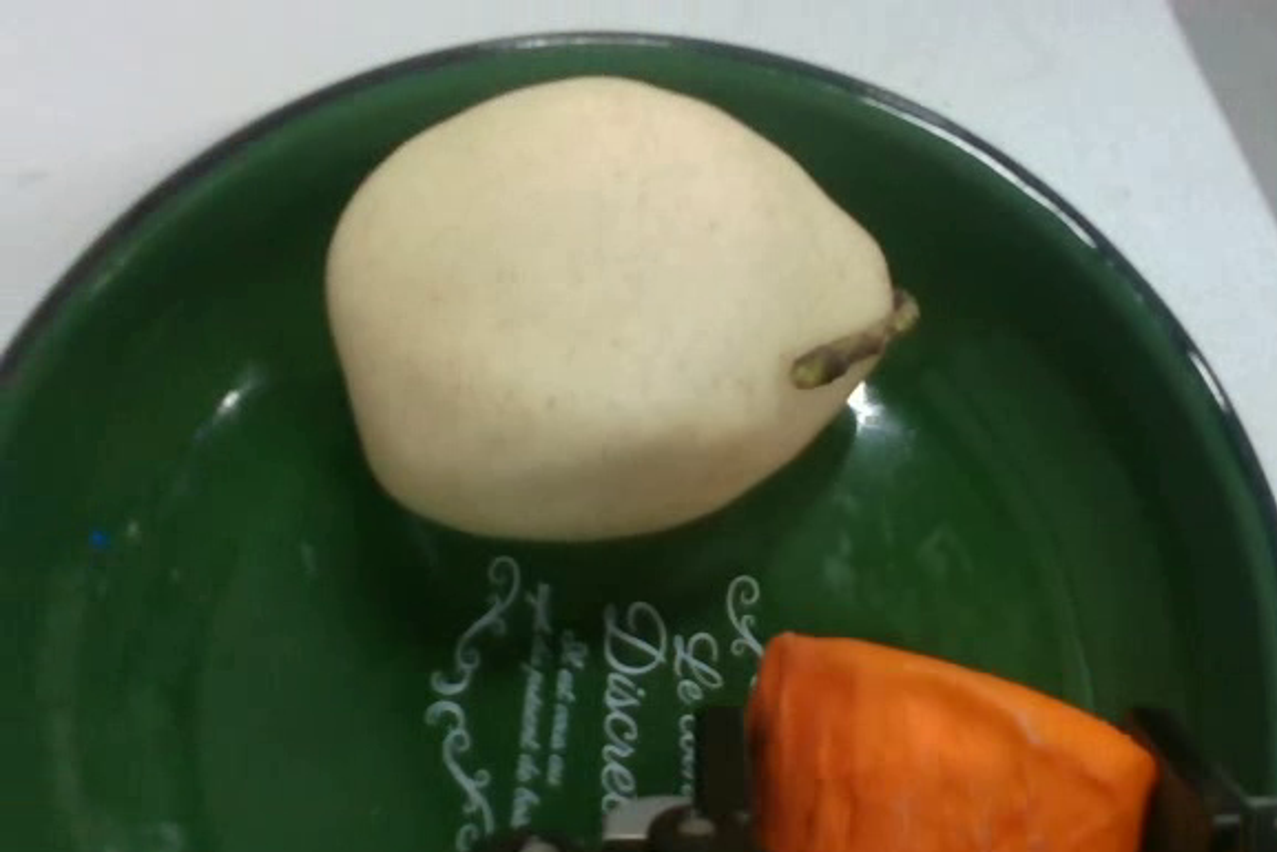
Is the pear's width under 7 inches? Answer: yes
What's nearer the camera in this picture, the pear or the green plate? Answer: the pear
